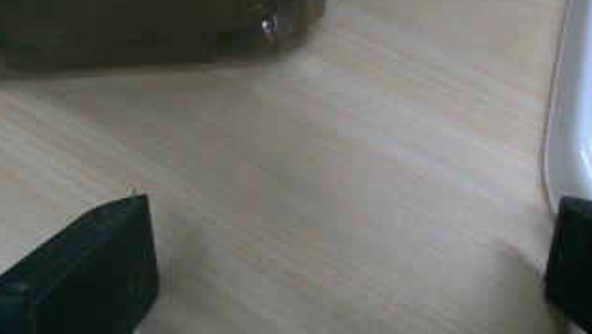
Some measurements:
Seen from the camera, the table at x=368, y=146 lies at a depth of 0.114 meters.
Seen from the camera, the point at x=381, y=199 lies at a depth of 0.106 meters.
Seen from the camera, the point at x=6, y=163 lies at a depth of 0.115 meters.
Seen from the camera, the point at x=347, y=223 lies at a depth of 0.103 meters.
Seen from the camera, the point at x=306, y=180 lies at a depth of 0.109 meters.
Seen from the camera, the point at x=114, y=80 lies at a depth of 0.128 meters.
